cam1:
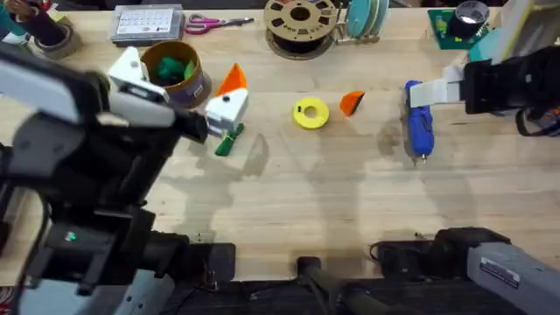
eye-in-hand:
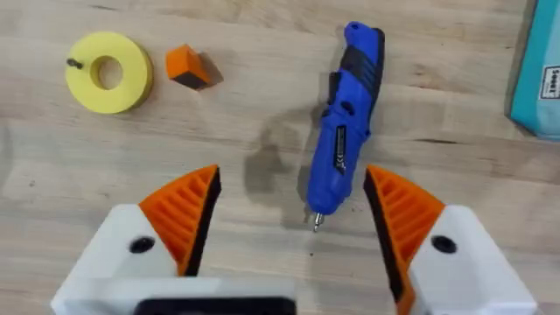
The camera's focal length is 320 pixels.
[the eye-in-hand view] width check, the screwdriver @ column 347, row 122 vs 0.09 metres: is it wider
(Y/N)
N
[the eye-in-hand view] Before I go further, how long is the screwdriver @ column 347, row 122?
Maybe 0.199 metres.
